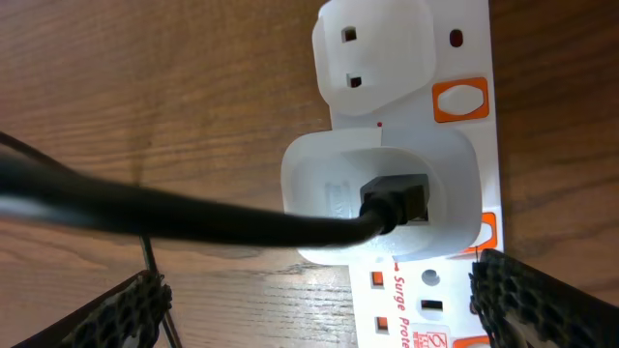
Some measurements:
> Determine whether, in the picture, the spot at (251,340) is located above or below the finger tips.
The spot at (251,340) appears below the finger tips in the picture.
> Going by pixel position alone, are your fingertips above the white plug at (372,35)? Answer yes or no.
No.
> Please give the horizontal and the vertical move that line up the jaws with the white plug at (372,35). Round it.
Move the gripper 3 cm right and 7 cm up.
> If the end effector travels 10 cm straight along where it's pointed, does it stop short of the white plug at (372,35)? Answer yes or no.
No
